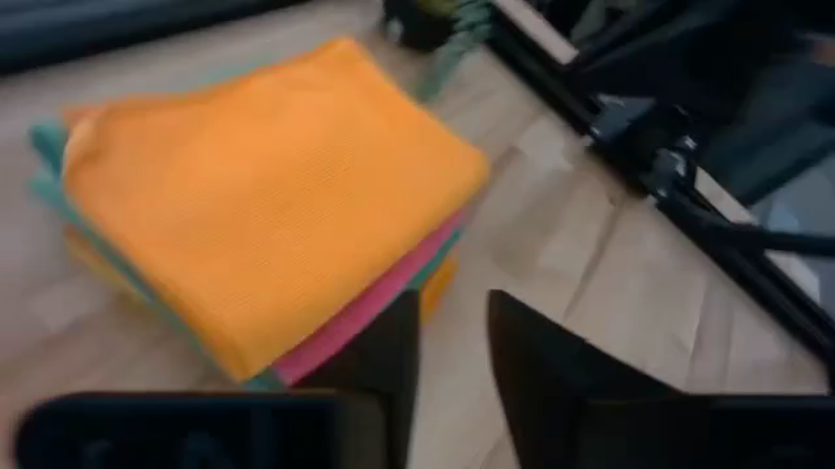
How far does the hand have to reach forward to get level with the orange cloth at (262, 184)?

Roughly 11.1 centimeters ahead of the tips.

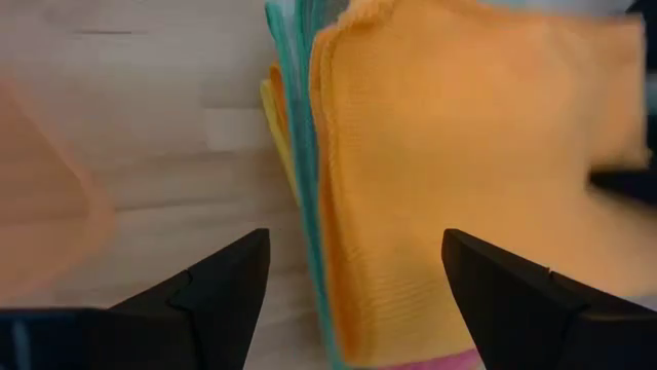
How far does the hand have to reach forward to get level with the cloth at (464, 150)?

Roughly 3.8 centimeters ahead of the tips.

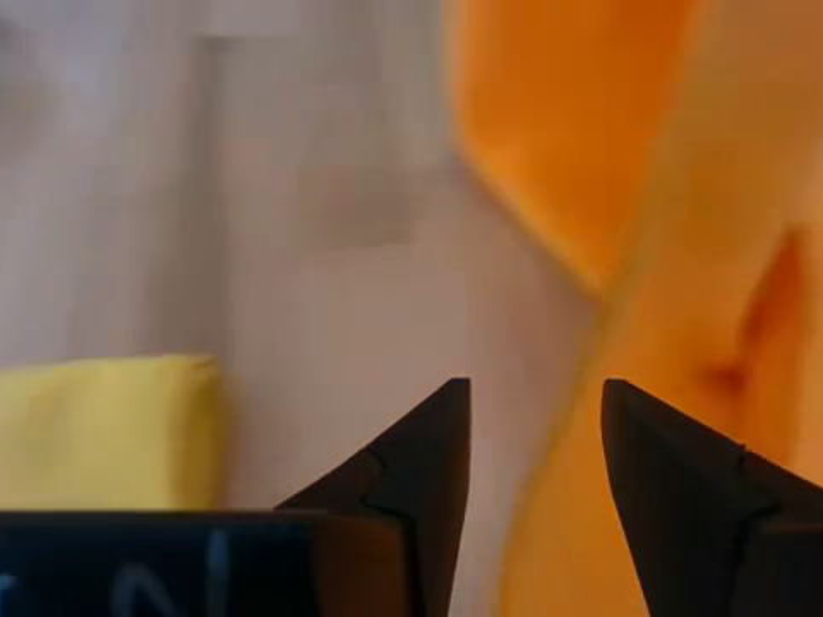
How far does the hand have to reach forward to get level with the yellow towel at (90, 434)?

Roughly 3.5 centimeters ahead of the tips.

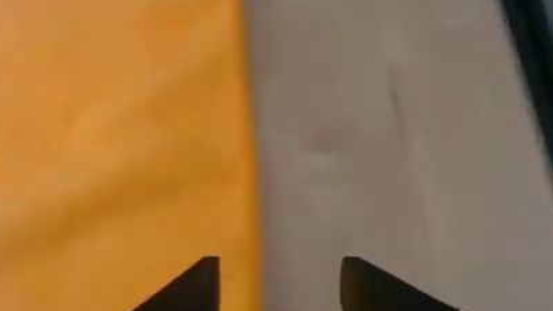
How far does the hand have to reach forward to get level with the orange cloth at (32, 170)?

Roughly 8.3 centimeters ahead of the tips.

